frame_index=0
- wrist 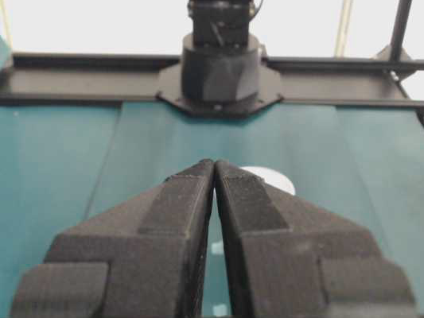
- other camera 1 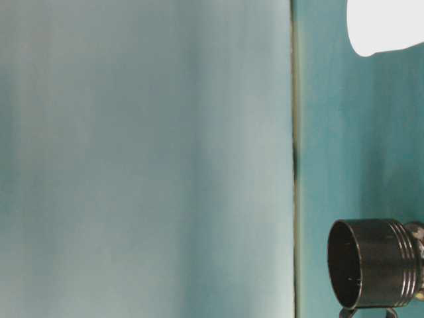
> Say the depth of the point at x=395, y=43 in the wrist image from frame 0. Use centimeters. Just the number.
92.7
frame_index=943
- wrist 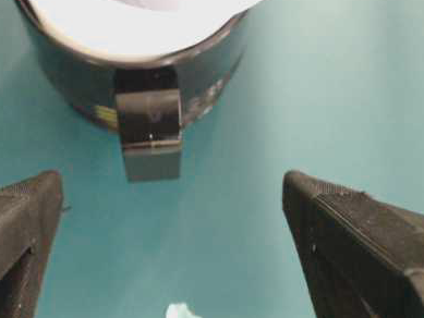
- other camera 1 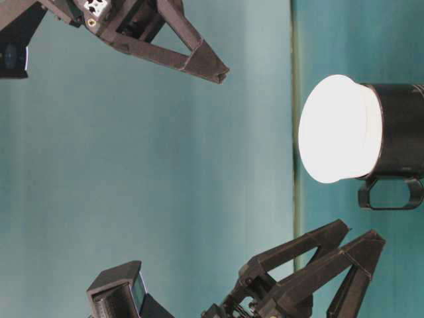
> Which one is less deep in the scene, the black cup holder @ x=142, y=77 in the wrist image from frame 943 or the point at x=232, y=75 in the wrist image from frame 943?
black cup holder @ x=142, y=77 in the wrist image from frame 943
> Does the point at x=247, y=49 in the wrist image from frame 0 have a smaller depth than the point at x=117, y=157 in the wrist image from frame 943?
No.
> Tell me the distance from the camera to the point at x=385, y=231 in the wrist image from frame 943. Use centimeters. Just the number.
11.7
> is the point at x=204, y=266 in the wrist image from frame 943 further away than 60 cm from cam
No.
